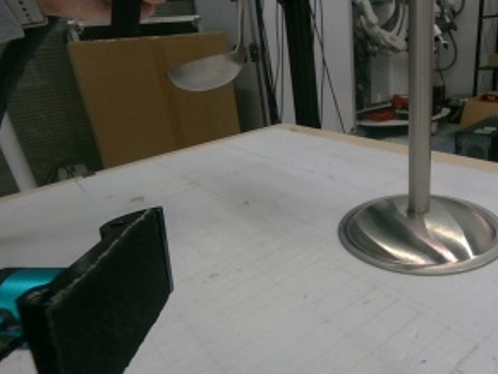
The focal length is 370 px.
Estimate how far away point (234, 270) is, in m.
0.310
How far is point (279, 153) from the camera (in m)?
0.621
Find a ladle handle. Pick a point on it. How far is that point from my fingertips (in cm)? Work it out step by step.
Where the fingertips would meet: at (334, 234), depth ≈ 11.2 cm
Ladle handle: at (119, 18), depth ≈ 32.0 cm
Ahead = object depth − fingertip depth = 32.0 − 11.2 = 20.8 cm
Right of the fingertips ≈ -16.9 cm
Down from the fingertips ≈ -17.2 cm
Distance = √(ahead² + right² + down²) = √(20.8² + (-16.9)² + (-17.2)²) = 31.8 cm
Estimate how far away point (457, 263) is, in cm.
27.6
